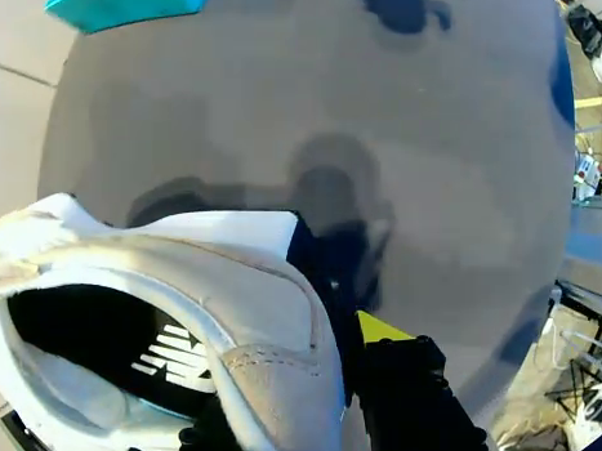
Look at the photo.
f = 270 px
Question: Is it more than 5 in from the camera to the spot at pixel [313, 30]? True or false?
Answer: true

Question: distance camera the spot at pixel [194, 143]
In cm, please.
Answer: 31.7 cm

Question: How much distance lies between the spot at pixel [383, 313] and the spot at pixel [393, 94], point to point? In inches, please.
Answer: 10.9 in

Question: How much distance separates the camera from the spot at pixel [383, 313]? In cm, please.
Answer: 32.5 cm

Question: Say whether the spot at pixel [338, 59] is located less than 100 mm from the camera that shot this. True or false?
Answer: false

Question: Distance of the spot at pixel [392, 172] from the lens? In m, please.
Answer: 0.302 m

